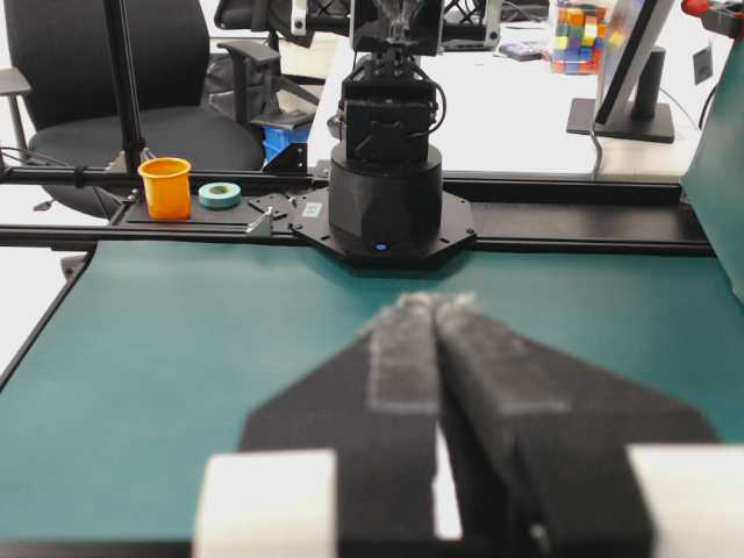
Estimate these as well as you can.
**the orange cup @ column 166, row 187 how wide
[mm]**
roughly 48 mm

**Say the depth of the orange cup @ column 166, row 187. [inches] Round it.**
The depth is 32 in.

